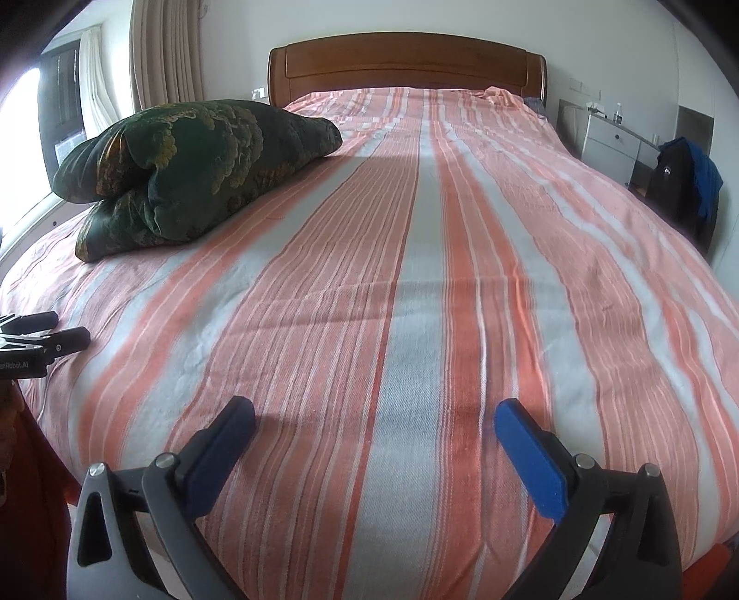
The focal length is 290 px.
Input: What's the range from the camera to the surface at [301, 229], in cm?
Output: roughly 22.0 centimetres
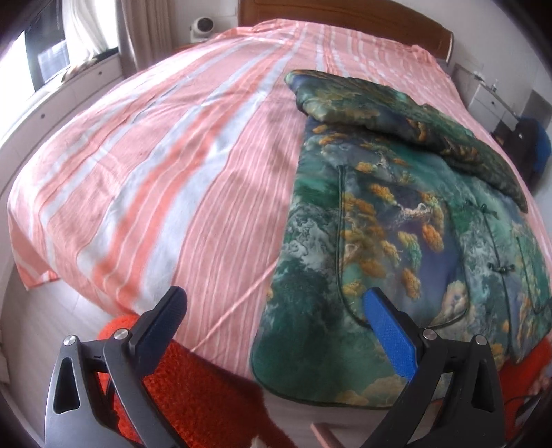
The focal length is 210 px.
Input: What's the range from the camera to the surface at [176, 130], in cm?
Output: roughly 27.1 centimetres
